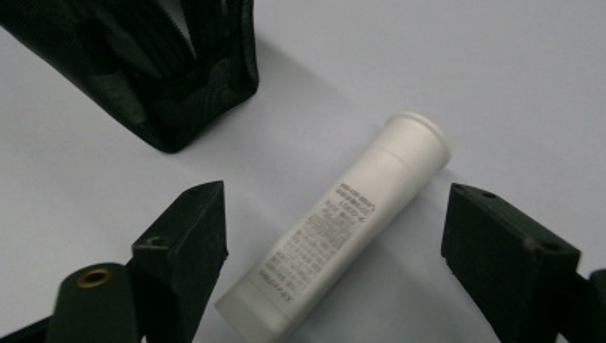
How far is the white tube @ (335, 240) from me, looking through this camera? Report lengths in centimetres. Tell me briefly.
Roughly 9.9 cm from the viewpoint.
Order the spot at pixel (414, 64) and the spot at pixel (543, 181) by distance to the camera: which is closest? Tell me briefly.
Should be the spot at pixel (543, 181).
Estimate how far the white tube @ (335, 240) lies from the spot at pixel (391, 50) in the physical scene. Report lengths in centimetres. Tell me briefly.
roughly 11.4 cm
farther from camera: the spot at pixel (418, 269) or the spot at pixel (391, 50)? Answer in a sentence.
That's the spot at pixel (391, 50).
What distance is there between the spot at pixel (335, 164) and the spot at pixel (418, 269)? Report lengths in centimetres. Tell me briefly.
Roughly 4.9 cm.
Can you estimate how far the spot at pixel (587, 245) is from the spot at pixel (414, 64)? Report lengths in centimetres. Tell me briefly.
About 10.1 cm apart.
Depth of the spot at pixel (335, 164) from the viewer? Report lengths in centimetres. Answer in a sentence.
It's 13.8 cm away.
